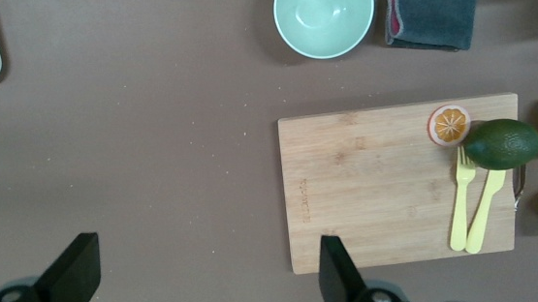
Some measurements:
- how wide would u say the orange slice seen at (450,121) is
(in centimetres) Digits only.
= 5.5
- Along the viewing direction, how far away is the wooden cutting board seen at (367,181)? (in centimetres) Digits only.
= 52.5
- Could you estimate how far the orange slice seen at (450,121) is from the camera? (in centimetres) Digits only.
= 50.4
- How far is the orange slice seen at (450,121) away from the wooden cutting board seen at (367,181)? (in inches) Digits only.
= 5.4
